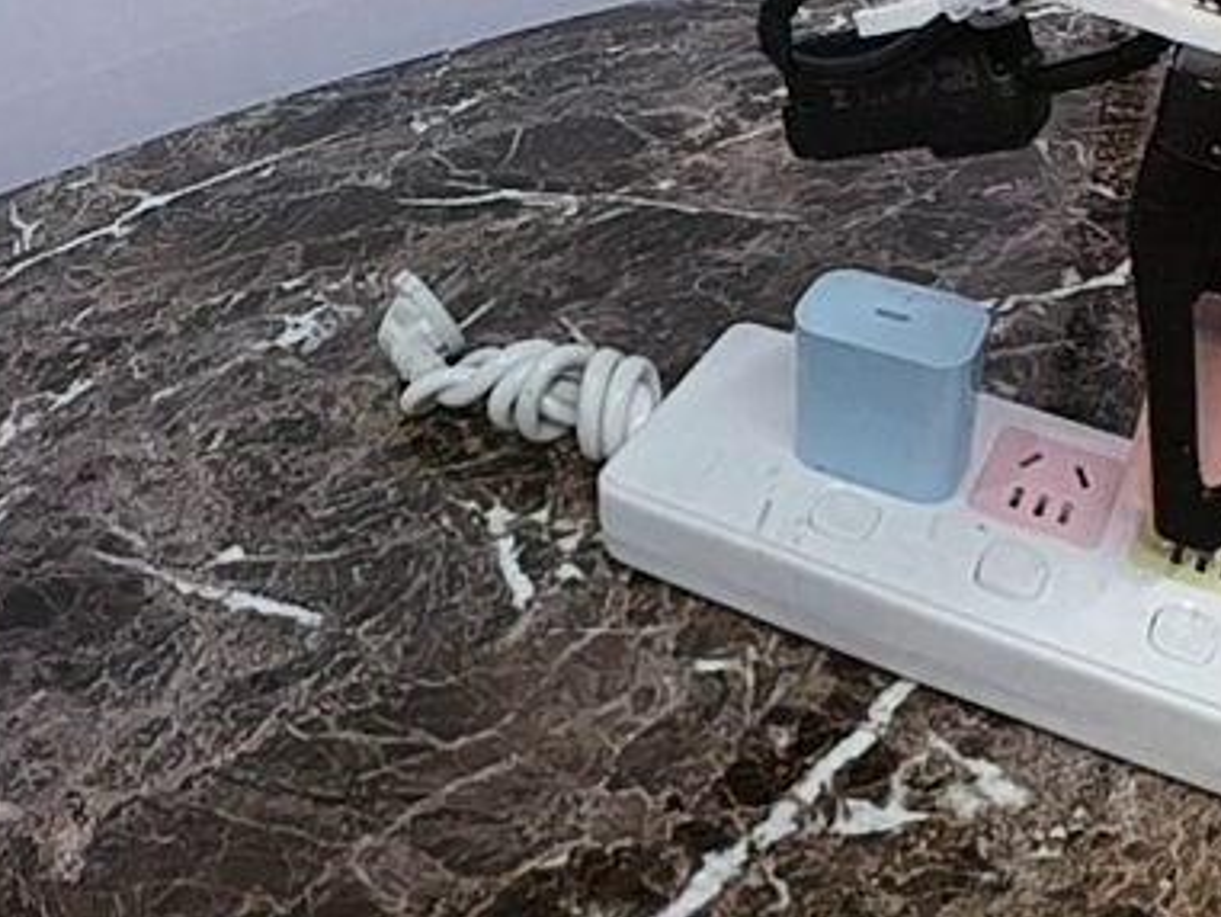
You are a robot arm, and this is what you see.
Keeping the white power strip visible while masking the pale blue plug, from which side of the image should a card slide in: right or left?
left
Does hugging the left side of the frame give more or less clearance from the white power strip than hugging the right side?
more
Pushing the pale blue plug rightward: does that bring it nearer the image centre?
no
